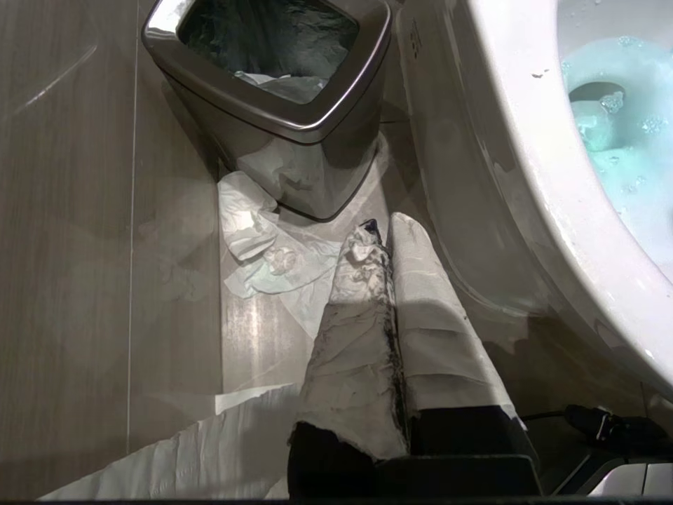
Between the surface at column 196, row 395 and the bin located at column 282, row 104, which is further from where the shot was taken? surface at column 196, row 395
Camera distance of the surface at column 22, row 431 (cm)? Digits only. 28.4
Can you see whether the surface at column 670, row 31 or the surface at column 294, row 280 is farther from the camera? surface at column 294, row 280
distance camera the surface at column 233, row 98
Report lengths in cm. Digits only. 44.8
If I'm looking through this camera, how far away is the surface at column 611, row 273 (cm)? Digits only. 27.4
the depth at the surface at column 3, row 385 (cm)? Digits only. 27.2
